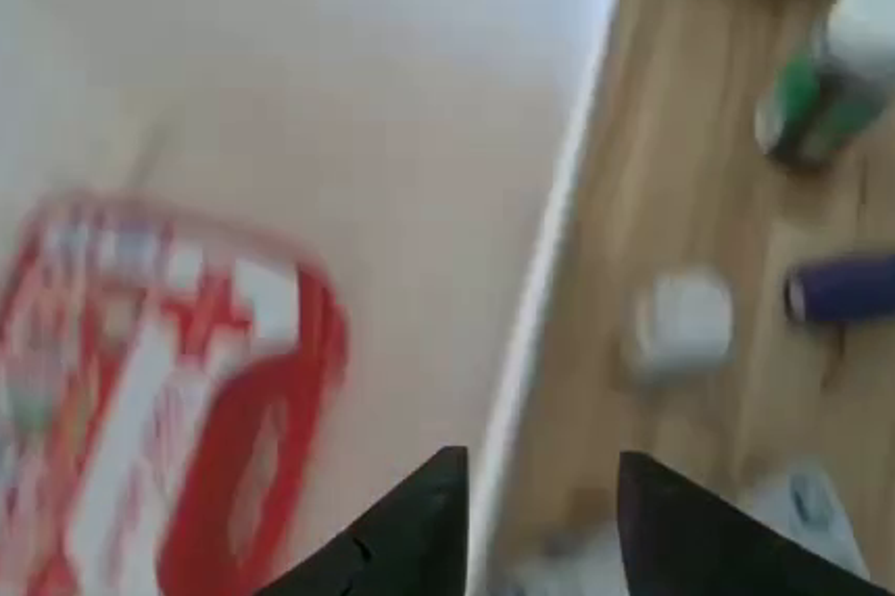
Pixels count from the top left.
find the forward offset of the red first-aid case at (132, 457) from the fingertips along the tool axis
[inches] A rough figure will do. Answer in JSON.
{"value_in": 7}
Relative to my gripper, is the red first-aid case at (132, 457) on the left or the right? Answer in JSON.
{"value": "left"}
